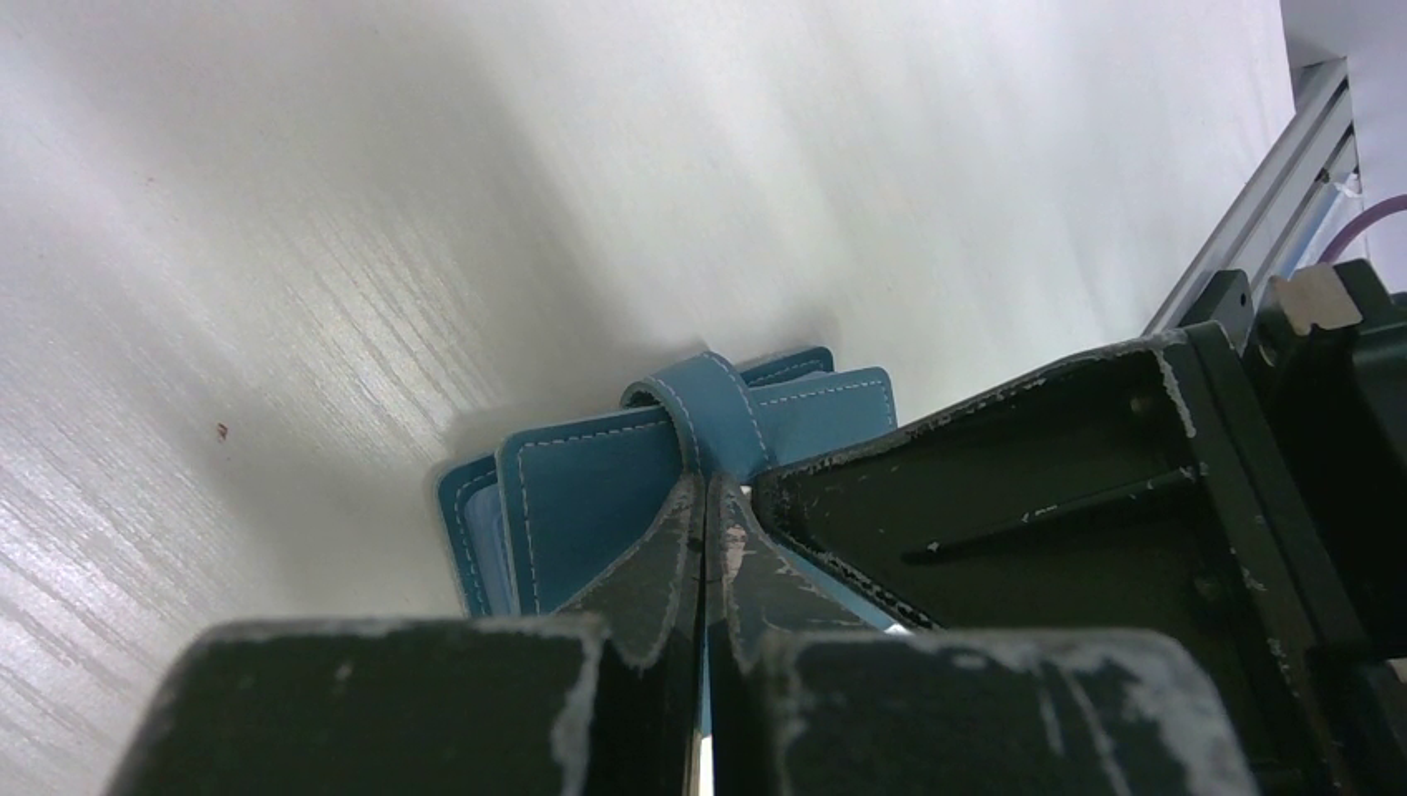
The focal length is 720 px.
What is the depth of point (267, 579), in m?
0.12
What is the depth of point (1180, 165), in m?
0.31
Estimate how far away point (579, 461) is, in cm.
13.2
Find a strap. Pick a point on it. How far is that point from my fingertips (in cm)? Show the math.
Where the fingertips would meet: pixel (705, 490), depth ~ 14.9 cm
Strap: pixel (696, 388), depth ~ 14.6 cm
Forward = object depth - fingertip depth = 14.6 - 14.9 = -0.3 cm
Right of the fingertips ~ -0.2 cm
Down from the fingertips ~ -2.1 cm
Total distance = sqrt(forward**2 + right**2 + down**2) = sqrt((-0.3)**2 + (-0.2)**2 + (-2.1)**2) = 2.1 cm
